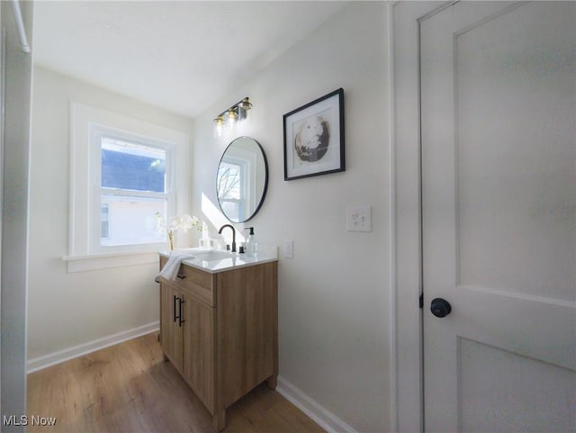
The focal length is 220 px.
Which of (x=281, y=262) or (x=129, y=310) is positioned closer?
(x=281, y=262)

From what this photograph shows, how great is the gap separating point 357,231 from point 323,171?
396 millimetres

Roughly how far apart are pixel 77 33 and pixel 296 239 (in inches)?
75.4

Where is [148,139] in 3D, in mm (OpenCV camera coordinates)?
(-1442, -793, 2285)

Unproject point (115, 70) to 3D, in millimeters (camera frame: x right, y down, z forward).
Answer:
(-1372, -1161, 1754)

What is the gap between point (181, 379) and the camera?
5.28 ft

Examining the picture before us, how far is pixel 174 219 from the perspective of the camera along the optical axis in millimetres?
2422

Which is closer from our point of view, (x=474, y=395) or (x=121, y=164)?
(x=474, y=395)

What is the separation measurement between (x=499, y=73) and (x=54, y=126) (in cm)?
284

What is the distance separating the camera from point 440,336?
0.91 metres

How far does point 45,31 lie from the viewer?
1.39 m

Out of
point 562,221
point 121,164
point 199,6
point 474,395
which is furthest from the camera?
point 121,164

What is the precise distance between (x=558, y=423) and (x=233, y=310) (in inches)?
52.2

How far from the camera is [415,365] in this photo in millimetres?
961

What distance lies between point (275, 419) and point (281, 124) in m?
1.85

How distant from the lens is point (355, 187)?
3.80 ft

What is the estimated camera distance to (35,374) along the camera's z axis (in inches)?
65.1

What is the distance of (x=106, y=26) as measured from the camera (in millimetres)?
1349

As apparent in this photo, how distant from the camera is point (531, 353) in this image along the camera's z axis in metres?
0.74

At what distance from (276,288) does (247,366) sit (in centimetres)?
49

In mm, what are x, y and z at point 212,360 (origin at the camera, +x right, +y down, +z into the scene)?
(-414, 793, 1213)

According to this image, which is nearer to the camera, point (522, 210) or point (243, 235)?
point (522, 210)

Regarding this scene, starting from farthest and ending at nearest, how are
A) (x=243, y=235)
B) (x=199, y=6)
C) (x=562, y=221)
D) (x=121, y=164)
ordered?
(x=121, y=164) → (x=243, y=235) → (x=199, y=6) → (x=562, y=221)
